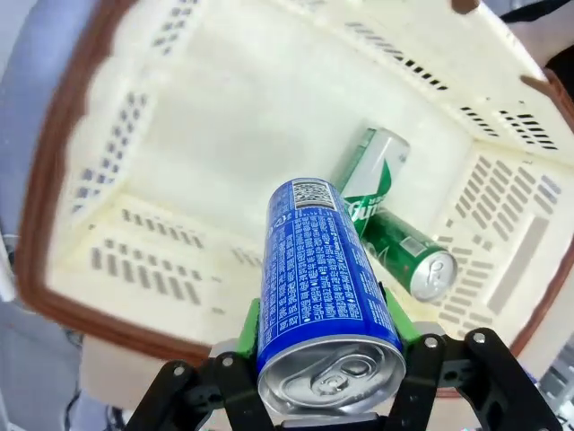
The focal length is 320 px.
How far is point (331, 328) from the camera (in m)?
0.093
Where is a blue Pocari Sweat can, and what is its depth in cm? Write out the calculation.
Pixel: (319, 269)
Endpoints: (260, 297), (384, 297)
Size in the image = 384 - 260 = 124 px
Actual size ≈ 4.7 cm
Depth = focal length * actual size / size in the image = 320 * 4.7 / 124 = 12.1 cm
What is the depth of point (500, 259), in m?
0.290
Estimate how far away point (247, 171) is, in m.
0.327
